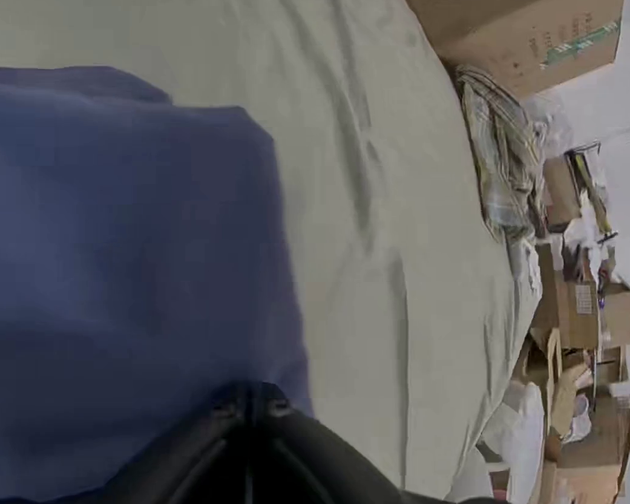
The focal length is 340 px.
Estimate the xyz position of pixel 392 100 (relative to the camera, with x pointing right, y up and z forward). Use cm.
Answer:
(7.9, 14.5, 31.1)

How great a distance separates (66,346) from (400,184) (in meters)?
0.250

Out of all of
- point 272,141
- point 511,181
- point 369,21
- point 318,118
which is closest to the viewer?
point 272,141

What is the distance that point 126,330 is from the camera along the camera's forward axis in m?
0.094

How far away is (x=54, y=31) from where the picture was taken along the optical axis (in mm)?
90

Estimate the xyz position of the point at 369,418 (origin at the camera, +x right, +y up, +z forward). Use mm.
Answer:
(33, -93, 179)

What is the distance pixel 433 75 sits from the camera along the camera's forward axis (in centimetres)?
48.7

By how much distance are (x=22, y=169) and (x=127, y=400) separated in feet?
0.260

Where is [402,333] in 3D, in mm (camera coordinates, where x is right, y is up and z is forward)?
(59, -53, 221)

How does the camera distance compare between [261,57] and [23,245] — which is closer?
[23,245]

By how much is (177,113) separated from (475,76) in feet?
2.232

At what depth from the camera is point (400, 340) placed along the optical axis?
0.217m

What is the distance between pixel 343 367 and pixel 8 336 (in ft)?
0.483

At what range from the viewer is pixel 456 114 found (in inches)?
20.47

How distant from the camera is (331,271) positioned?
177mm

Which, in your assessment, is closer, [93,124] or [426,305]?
[93,124]

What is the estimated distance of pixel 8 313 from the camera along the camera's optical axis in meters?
0.067

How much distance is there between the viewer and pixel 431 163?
34.8cm

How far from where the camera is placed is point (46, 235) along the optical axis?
8.0 cm

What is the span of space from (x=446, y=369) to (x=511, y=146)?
0.506 m

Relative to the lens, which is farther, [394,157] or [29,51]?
[394,157]

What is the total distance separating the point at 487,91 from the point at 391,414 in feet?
2.080

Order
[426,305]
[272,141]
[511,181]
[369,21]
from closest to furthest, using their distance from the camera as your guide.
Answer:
[272,141] < [426,305] < [369,21] < [511,181]
